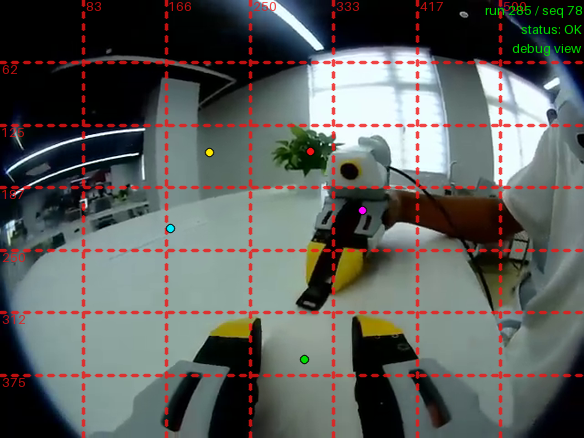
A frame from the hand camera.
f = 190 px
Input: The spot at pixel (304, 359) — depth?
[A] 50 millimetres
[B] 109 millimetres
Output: [B]
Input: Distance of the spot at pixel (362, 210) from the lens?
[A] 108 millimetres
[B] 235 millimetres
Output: [B]
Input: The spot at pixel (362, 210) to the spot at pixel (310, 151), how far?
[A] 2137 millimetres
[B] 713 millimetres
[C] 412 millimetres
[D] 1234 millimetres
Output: [B]
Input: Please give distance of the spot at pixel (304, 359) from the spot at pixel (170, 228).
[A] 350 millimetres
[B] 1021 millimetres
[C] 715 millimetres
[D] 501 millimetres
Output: [D]
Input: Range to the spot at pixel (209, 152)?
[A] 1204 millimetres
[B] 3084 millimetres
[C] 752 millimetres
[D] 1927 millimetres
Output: [B]
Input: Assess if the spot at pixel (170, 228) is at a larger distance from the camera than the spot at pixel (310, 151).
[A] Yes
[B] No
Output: [B]
